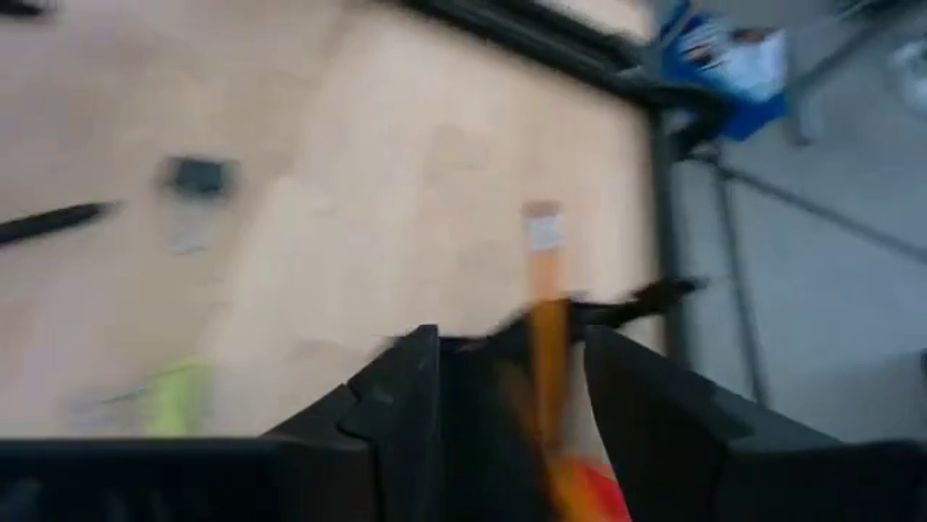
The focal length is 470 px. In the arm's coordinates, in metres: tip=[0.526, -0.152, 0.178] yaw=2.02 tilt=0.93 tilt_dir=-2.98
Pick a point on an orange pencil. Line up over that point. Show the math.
Orange pencil: pixel (549, 326)
Going straight down, the gripper lands at: (368, 449)
Error right in the picture ≈ 0.063 m
Error up in the picture ≈ 0.045 m
Picture right, in the arm's axes = (cos(yaw), sin(yaw)) = (cos(2.02), sin(2.02)) = (-0.434, 0.901)
Picture up, in the arm's axes = (-sin(yaw), cos(yaw)) = (-0.901, -0.434)
Move = error right × picture right + error up × picture up = 0.063 × (-0.434, 0.901) + 0.045 × (-0.901, -0.434) = (-0.068, 0.037) m
Goal = tip + move = (0.526, -0.152) + (-0.068, 0.037) = (0.458, -0.115) m
Distance to move = √((-0.068)² + 0.037²) = 0.077 m
Already lined up (within 0.02 m)? 0.077 ≥ 0.02, so no
